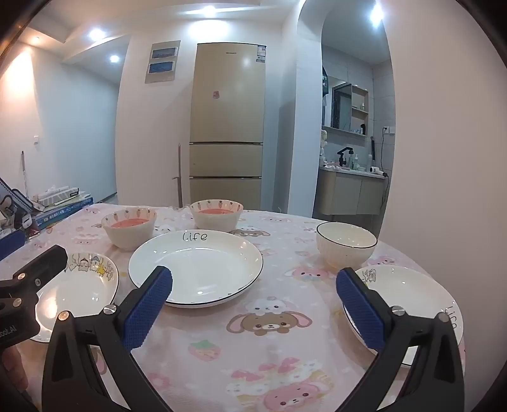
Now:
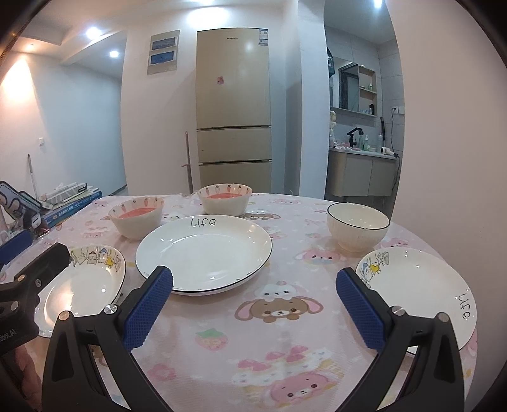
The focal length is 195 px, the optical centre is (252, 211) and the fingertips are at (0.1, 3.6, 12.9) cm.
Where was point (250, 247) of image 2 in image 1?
[242, 263]
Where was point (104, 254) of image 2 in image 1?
[95, 261]
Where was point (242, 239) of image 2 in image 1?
[233, 254]
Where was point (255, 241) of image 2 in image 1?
[247, 258]
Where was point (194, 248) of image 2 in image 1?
[186, 261]
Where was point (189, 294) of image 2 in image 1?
[182, 306]
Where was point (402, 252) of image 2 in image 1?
[389, 269]
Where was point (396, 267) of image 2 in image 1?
[382, 283]
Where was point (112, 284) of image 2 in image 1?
[104, 293]
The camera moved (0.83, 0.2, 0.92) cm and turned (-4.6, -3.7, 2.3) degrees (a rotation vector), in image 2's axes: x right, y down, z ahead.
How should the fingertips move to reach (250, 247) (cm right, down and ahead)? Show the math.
In image 1: (242, 263)
Lens distortion: small
With the camera's turn undone = (242, 263) rotated by (4.6, 3.7, -2.3) degrees = (256, 247)
Shift in x = 256 − 250 = 6 px, too small to triangulate
Estimated depth ≈ 29.3 cm
Right of the camera = (x − centre x) × depth ÷ focal length = (250 − 252) × 29.3 ÷ 195 = -0.3 cm
Down from the camera = (y − centre y) × depth ÷ focal length = (247 − 211) × 29.3 ÷ 195 = 5.4 cm
From the fingertips = (right, down, depth) − fingertips = (-0.3, 5.4, 29.3) − (0.1, 3.6, 12.9) = (-0.4, 1.8, 16.4) cm
Would the fingertips close on that exact spot? no
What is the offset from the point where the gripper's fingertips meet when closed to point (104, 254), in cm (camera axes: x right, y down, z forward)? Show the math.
In image 1: (95, 261)
Lens distortion: too large to triangulate
Estimated depth ≈ 24.0 cm
Right of the camera ≈ -23.7 cm
Down from the camera ≈ 6.8 cm
From the fingertips = (right, down, depth) − fingertips = (-23.7, 6.8, 24.0) − (0.1, 3.6, 12.9) = (-23.8, 3.2, 11.1) cm
Would the fingertips close on that exact spot? no
